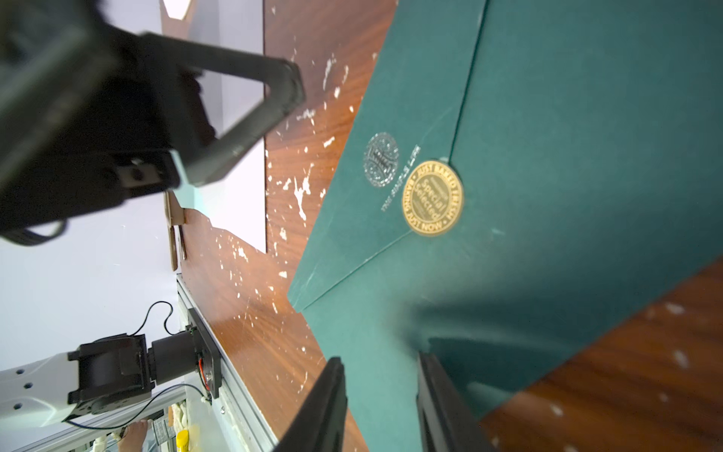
[request] Would the lens need a longer focus distance for the round gold seal than for the dark green envelope?
Options: no | yes
[reply] yes
[request] On a mirror-reversed display of this view, which side of the round gold seal would the dark green envelope show up on, right or left?
Options: left | right
[reply] left
[request] Would a stick that only spans the distance from the camera to the round gold seal be long enough to touch the dark green envelope from the camera?
Options: yes | no
[reply] yes
[request] Taking the top-left corner as the origin, which would have the minimum y pixel coordinate, the dark green envelope or the round gold seal?
Options: the round gold seal | the dark green envelope
[reply] the dark green envelope
[request] If the round gold seal is tapped gently on its left side as the camera sees it, so it shifts a bit, are the dark green envelope and the round gold seal closer together or further apart afterwards?
Options: further apart | closer together
[reply] closer together
